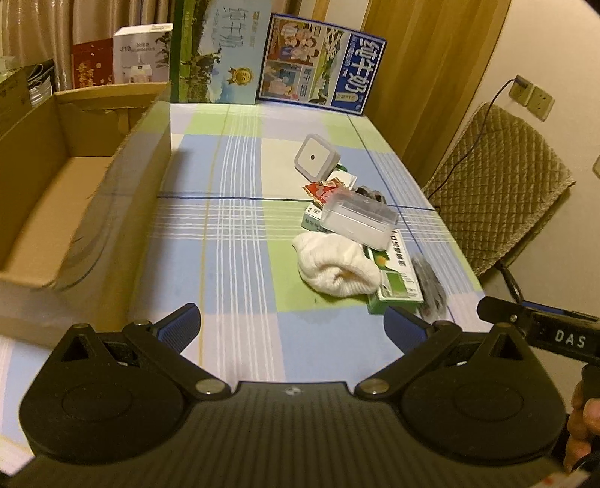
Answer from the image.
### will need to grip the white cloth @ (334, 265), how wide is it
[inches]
about 3.4 in

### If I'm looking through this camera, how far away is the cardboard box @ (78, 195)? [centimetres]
about 32.0 cm

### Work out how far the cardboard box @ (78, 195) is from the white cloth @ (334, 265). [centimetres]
about 37.3 cm

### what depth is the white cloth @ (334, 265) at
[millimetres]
about 288 mm

